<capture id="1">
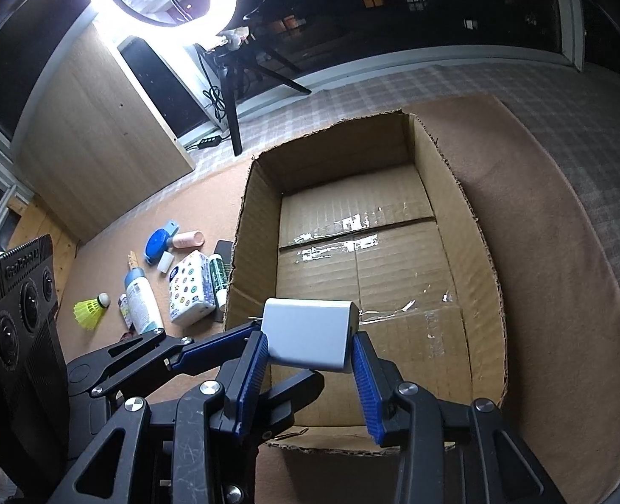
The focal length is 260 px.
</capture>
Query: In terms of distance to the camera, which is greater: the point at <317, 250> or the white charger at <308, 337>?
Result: It would be the point at <317, 250>.
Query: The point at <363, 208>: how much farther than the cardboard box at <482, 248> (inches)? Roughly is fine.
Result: 5 inches, approximately.
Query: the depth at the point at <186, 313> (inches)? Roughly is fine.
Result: It's roughly 10 inches from the lens.
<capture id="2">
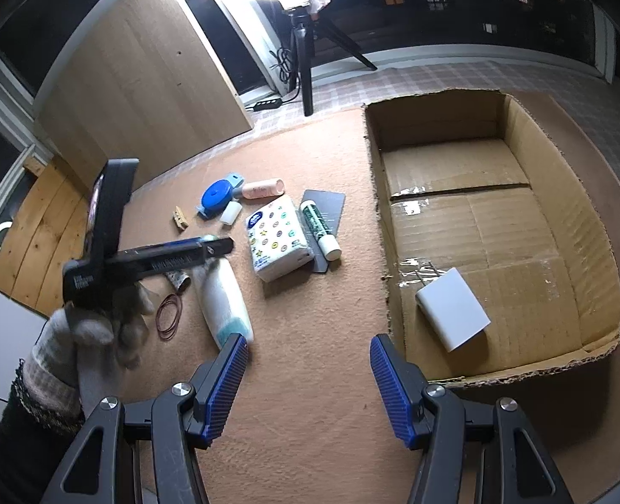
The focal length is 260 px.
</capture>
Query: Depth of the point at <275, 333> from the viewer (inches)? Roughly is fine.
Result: The camera is 9 inches from the point at <275, 333>.
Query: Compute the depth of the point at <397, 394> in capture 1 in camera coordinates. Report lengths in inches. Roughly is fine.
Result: Close to 3 inches.
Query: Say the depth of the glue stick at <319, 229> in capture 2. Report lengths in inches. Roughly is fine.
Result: 10 inches from the camera.
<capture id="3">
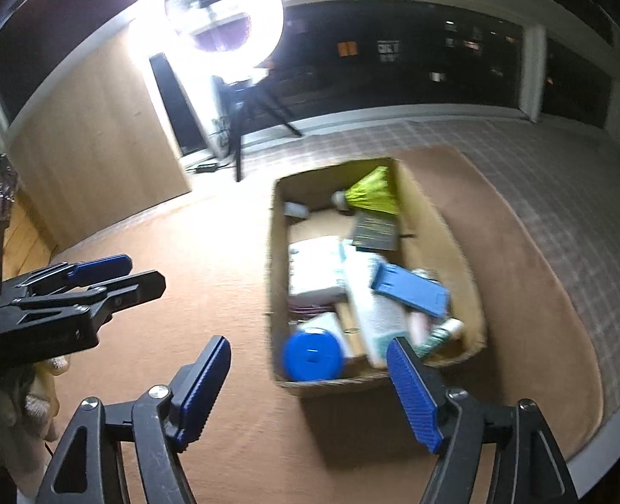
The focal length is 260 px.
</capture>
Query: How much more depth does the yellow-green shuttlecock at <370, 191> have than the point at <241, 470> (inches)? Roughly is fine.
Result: Just about 6 inches.
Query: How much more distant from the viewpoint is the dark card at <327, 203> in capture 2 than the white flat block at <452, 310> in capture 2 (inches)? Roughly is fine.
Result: 5 inches more distance.
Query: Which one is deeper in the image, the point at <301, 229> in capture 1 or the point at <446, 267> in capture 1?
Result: That would be the point at <301, 229> in capture 1.
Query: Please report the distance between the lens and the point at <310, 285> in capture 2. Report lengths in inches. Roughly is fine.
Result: About 9 inches from the camera.
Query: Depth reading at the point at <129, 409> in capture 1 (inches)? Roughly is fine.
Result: 2 inches.
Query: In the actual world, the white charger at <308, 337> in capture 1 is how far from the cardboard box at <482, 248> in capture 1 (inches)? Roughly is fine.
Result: Just about 5 inches.
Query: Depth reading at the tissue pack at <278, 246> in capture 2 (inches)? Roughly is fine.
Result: Roughly 9 inches.
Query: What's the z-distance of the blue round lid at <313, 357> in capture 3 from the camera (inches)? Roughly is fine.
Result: Looks like 8 inches.
